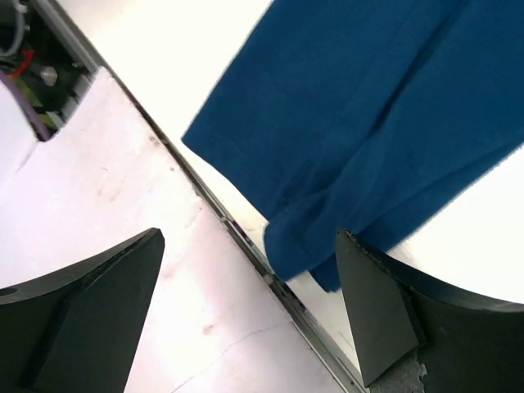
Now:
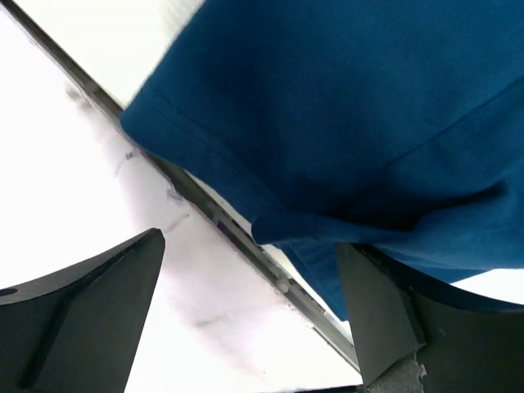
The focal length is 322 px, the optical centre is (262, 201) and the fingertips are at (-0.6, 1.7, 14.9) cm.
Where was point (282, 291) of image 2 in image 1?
[266, 282]
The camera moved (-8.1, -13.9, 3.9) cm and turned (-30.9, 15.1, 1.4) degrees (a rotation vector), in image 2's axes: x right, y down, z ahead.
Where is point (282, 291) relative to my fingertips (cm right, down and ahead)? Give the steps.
Match in image 1: (266, 282)
Lens distortion: small
With the camera's turn undone = (266, 282) rotated by (30.9, -15.1, -1.4) degrees = (177, 104)
Disparity in y = 104 − 291 = -187 px
Pixels from centre = 104 − 201 = -97 px
Depth = (focal length × move down − pixels from centre × move ahead) ÷ disparity = (322 × (-13.9) − (-97) × 3.9) ÷ (-187) = (-4475.8 − (-378.3)) ÷ (-187) = -4097.5 ÷ (-187) = 21.9 cm
Right of the camera = (x − centre x) × depth ÷ focal length = (282 − 262) × 21.9 ÷ 322 = 1.4 cm
Down from the camera = (y − centre y) × depth ÷ focal length = (291 − 201) × 21.9 ÷ 322 = 6.1 cm
Offset = (right, down, depth) − fingertips = (1.4, 6.1, 21.9) − (-0.6, 1.7, 14.9) = (2.0, 4.4, 7.0) cm
Between the fingers? no
